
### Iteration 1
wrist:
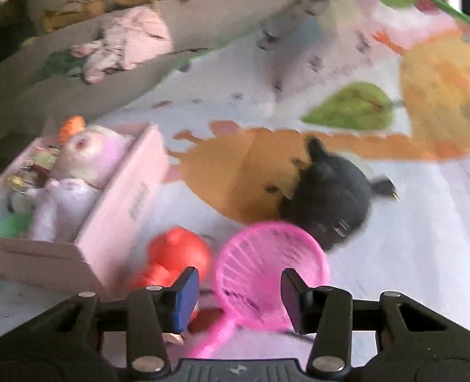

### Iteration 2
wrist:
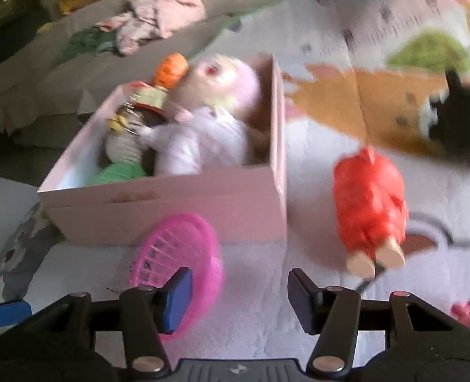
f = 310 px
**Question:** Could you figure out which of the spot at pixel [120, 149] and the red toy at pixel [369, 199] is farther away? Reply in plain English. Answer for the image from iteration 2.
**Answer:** It's the spot at pixel [120, 149].

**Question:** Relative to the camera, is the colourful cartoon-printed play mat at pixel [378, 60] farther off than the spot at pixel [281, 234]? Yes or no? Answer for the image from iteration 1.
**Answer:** Yes

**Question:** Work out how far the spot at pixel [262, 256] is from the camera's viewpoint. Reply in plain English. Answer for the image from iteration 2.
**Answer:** 8.3 inches.

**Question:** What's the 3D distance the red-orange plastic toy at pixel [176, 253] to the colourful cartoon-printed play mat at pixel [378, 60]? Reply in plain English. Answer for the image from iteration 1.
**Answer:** My estimate is 18.1 inches.

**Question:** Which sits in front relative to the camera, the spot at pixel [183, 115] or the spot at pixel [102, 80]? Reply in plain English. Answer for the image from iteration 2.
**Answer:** The spot at pixel [183, 115] is closer.

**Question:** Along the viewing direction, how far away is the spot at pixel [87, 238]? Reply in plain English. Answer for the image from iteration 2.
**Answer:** The depth is 9.6 inches.

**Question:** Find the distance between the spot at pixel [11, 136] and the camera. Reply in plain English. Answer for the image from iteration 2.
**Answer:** Looks like 63.4 inches.

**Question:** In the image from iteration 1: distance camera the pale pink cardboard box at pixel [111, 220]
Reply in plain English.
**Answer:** Roughly 9.5 inches from the viewpoint.

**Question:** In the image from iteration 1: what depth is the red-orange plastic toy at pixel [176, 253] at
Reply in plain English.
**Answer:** I'd estimate 8.2 inches.

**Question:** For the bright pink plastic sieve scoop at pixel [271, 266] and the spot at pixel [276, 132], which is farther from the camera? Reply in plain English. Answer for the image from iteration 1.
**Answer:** That would be the spot at pixel [276, 132].

